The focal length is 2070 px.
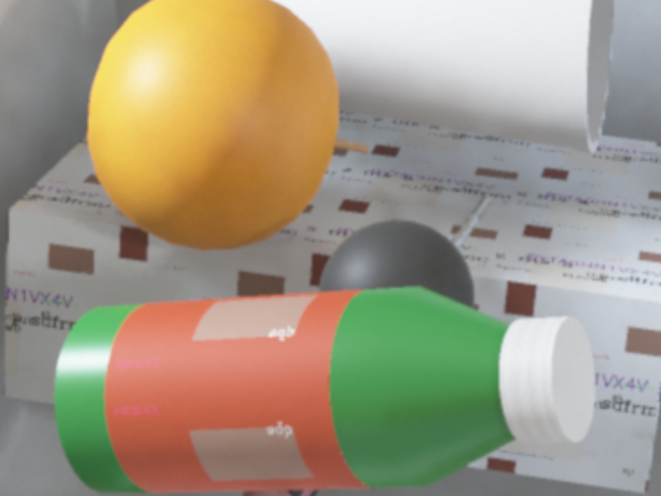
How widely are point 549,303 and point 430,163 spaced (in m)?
0.110

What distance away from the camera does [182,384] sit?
51.5 centimetres

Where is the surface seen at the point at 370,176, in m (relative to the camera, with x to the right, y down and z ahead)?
(0.013, -0.024, 0.697)

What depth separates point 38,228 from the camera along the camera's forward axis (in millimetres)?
643

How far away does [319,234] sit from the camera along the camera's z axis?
64.3 cm

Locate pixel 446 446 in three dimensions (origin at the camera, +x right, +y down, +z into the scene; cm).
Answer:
(2.8, 4.7, 49.4)

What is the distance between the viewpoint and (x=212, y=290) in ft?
2.095

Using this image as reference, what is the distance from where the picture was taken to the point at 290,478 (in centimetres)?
51.4

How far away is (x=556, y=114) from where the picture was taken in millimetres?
635

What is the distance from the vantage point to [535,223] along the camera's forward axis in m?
0.666

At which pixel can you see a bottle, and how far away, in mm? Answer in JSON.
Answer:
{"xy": [310, 391], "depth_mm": 498}

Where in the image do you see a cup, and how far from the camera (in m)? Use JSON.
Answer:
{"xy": [462, 26], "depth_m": 0.633}

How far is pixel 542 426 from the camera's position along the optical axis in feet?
1.595
